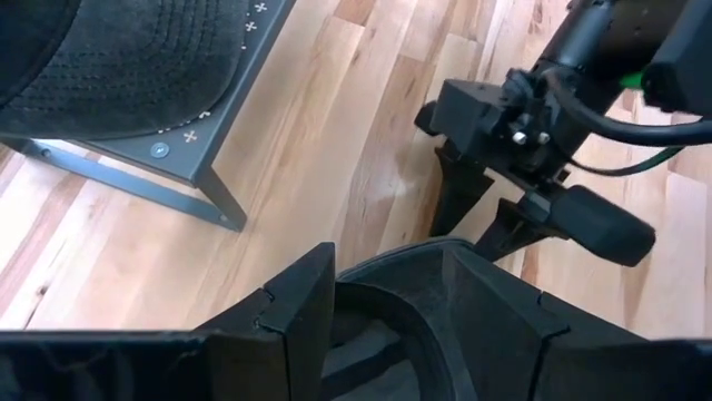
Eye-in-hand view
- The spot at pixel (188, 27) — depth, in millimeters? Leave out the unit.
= 182
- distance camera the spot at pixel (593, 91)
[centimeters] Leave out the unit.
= 22.2
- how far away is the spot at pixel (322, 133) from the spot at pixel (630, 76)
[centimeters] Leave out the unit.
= 24.4
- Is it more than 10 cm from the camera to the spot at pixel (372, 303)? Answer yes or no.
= Yes.
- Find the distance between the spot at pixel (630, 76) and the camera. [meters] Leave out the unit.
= 0.197
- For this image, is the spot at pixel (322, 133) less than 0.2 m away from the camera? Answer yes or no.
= No.
